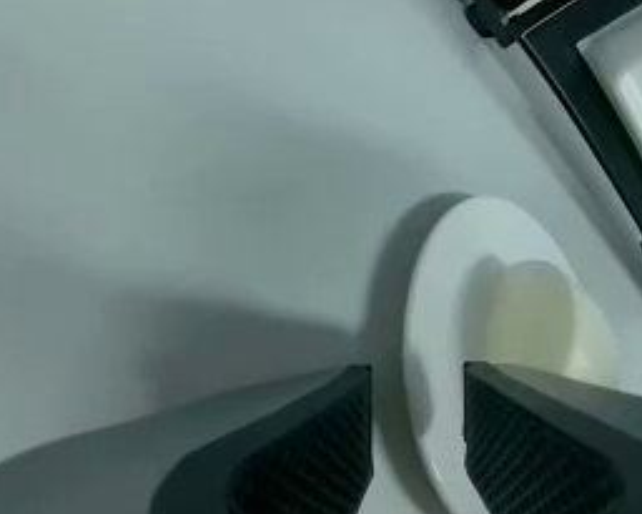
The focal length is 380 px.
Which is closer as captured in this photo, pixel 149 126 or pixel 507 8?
pixel 149 126

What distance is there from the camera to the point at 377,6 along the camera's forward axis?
185 millimetres

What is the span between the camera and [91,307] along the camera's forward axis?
0.096 meters

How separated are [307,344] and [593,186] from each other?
0.324m

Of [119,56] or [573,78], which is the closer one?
[119,56]

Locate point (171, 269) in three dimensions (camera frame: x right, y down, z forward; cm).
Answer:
(-4.2, 0.4, 10.9)

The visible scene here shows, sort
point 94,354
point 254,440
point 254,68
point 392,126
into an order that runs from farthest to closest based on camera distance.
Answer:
point 392,126 → point 254,68 → point 94,354 → point 254,440

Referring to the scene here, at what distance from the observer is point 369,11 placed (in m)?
0.180

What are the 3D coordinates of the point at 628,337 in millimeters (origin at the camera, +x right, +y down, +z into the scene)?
(257, 82, 260)

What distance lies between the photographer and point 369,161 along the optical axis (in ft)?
0.513

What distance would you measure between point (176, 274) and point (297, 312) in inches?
1.51

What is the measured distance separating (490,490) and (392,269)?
8.5 centimetres

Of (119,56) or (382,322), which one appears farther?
(382,322)

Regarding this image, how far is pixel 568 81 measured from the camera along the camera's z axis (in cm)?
21.7

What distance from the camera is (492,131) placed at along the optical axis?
0.217 metres

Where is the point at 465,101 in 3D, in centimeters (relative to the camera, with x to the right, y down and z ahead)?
(8.7, -9.6, 20.8)

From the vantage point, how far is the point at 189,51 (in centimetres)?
12.3

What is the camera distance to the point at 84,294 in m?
0.096

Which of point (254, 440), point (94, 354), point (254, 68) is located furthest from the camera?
point (254, 68)

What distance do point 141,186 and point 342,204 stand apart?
0.229 ft

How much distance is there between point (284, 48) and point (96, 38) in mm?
72

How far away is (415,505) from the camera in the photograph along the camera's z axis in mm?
127

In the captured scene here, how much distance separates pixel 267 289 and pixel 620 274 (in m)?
0.332
